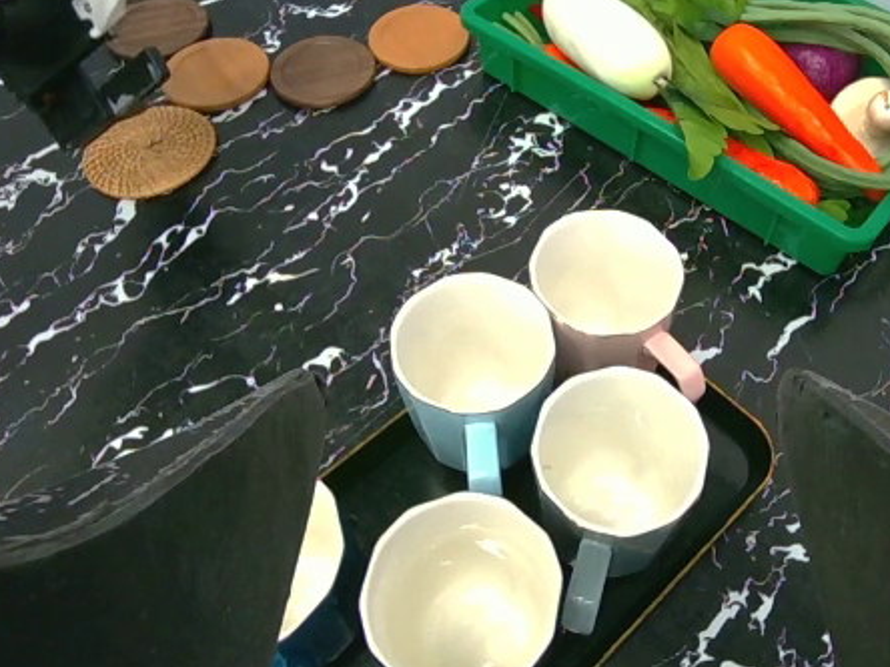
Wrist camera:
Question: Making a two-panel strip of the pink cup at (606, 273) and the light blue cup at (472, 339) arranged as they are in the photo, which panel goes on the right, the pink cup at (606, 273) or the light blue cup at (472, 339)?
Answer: The pink cup

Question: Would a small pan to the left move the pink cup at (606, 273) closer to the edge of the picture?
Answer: Yes

